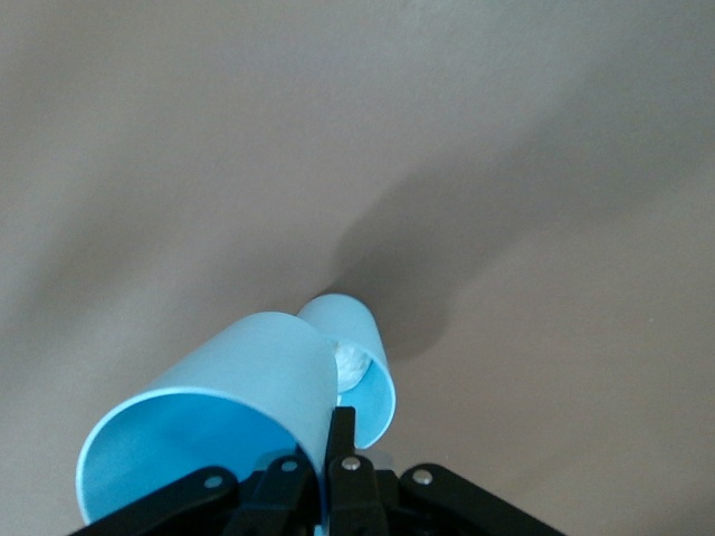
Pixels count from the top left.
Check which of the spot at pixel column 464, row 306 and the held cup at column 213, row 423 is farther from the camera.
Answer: spot at pixel column 464, row 306
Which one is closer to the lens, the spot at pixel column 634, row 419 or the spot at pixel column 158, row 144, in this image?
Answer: spot at pixel column 158, row 144
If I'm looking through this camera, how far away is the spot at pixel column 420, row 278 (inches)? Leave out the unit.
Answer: 11.6
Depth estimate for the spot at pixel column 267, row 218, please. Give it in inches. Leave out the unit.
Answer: 11.2
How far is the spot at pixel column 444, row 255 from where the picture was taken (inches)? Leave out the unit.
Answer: 11.4
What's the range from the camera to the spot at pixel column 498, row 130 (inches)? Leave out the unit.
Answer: 10.3
